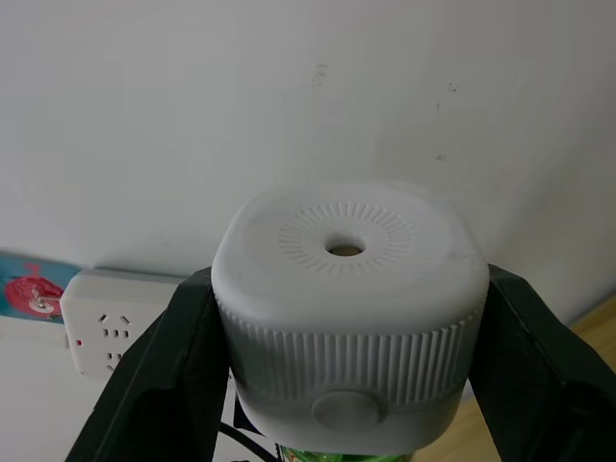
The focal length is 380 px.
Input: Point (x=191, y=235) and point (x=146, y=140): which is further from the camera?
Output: point (x=191, y=235)
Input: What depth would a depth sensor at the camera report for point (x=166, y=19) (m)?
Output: ~0.167 meters
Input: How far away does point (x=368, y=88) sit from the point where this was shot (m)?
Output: ~0.184 meters
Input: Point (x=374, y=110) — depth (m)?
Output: ~0.190 meters
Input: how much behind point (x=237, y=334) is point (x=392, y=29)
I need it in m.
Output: ~0.097 meters
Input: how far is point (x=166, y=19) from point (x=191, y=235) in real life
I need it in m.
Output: ~0.123 meters
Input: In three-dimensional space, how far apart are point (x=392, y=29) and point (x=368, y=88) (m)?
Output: ~0.028 meters
